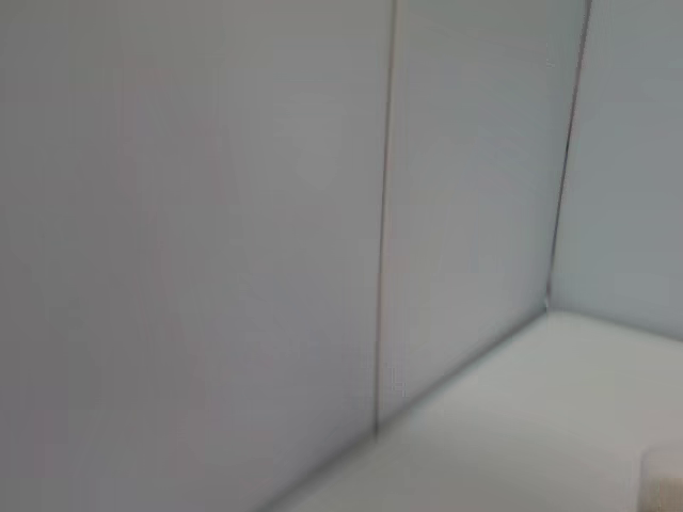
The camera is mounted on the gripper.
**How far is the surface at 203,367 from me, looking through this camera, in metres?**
0.408 metres

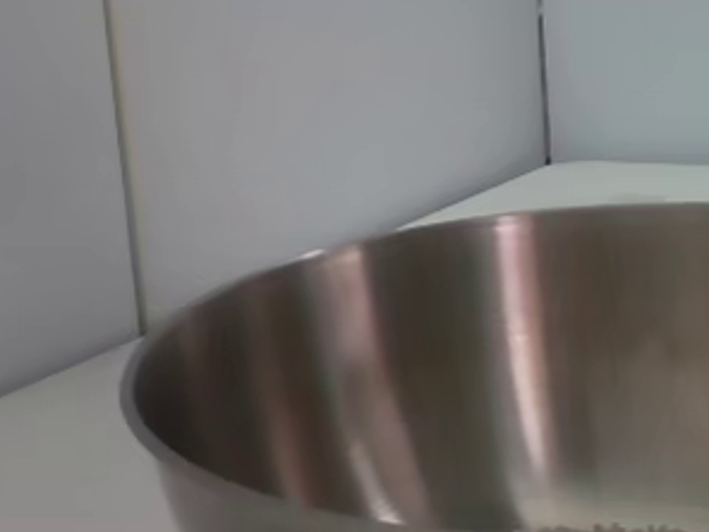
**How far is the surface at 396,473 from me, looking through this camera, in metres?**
0.396 metres

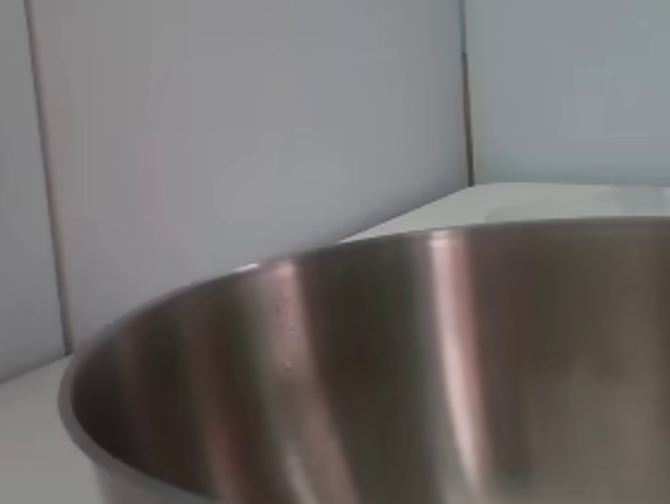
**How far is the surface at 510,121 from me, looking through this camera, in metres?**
0.936 metres

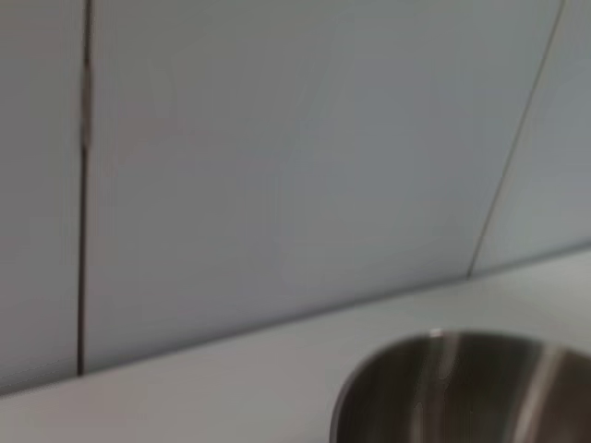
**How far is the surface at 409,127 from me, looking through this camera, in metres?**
0.442 metres

